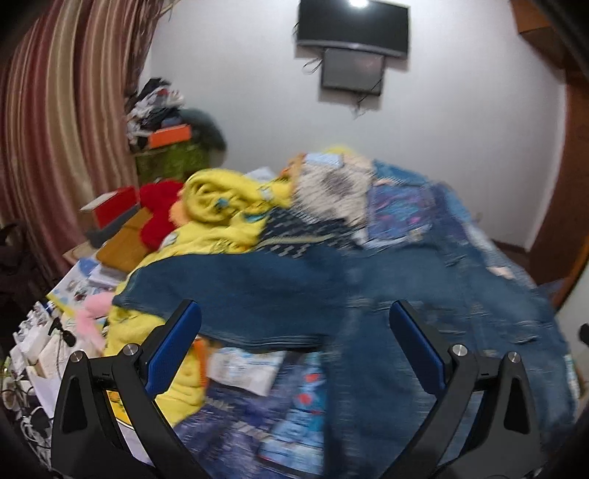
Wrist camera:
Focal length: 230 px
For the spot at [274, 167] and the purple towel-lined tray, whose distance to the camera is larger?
I can't see the purple towel-lined tray here.

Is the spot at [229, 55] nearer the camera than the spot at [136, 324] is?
No.

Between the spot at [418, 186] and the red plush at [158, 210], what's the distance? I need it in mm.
About 805 mm.

